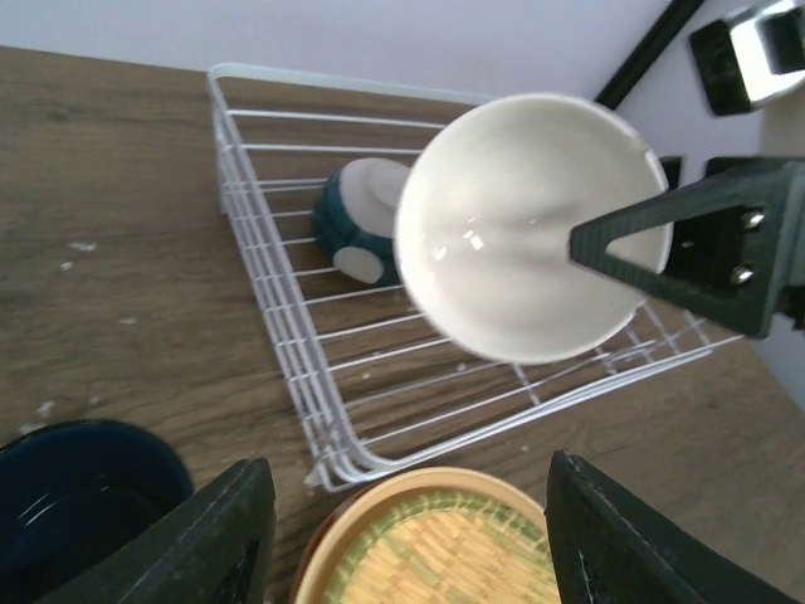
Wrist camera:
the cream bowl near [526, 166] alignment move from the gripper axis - 53 mm to the right, 35 mm up
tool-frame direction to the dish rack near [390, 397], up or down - down
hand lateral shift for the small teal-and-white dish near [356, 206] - 41 mm to the left
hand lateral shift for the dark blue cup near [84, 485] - 172 mm to the left
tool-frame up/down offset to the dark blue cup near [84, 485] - 123 mm down
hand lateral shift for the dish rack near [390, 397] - 14 mm to the left
